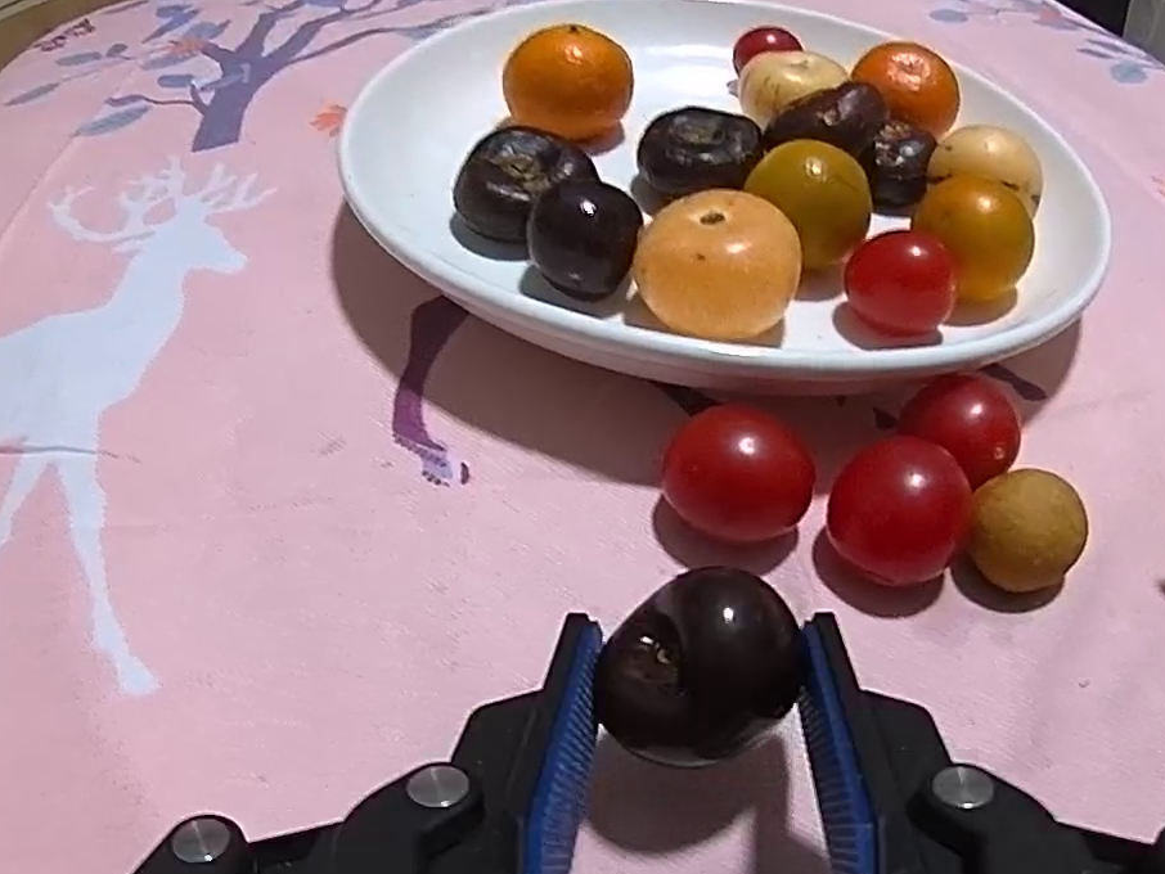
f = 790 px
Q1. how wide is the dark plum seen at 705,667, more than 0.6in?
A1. yes

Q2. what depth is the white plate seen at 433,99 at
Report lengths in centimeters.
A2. approx. 26.1cm

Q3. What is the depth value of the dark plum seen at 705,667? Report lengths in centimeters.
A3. approx. 10.7cm

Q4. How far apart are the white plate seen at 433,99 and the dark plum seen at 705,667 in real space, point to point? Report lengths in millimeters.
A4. approx. 241mm

